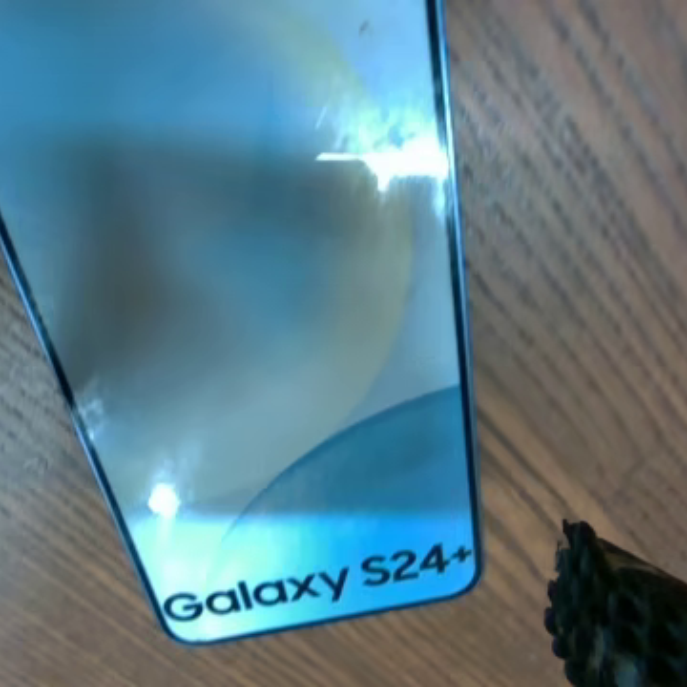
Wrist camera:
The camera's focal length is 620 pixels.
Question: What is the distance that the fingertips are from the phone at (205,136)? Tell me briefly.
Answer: Distance from the claw tips to the phone at (205,136) is estimated at 6.9 cm.

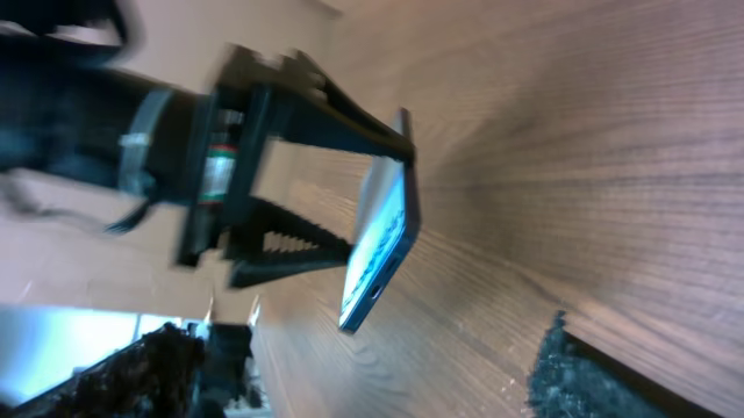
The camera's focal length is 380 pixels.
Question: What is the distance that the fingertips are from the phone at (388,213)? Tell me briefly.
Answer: Distance from the claw tips to the phone at (388,213) is estimated at 10.5 cm.

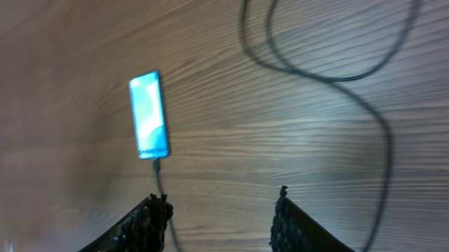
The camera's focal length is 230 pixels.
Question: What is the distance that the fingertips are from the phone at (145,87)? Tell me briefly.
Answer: Distance from the claw tips to the phone at (145,87) is estimated at 37.4 cm.

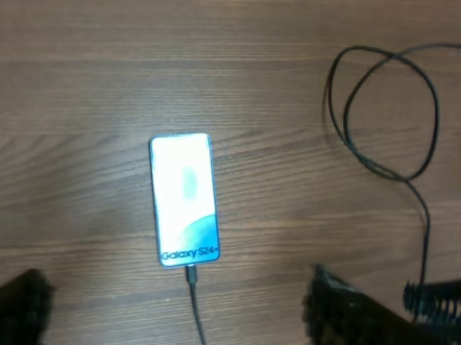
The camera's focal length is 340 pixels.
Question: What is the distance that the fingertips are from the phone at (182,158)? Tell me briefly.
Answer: Distance from the claw tips to the phone at (182,158) is estimated at 32.4 cm.

